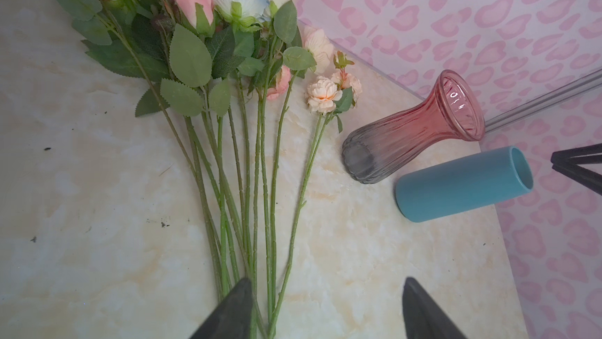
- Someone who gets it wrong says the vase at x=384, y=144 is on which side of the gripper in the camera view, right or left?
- left
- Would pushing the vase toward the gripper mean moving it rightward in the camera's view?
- no
